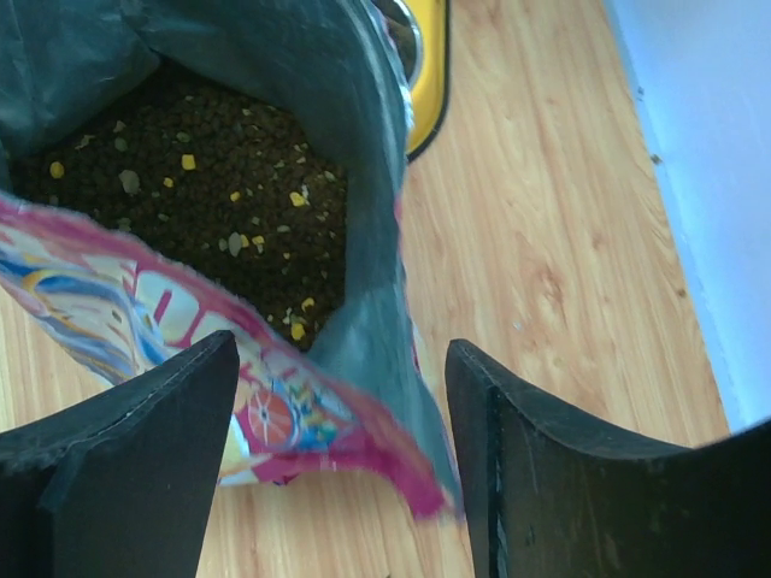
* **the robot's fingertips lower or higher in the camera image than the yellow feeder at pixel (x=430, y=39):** lower
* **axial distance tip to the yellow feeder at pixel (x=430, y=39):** 38 centimetres
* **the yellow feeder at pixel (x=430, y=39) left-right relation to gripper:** right
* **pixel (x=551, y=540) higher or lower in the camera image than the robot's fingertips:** lower
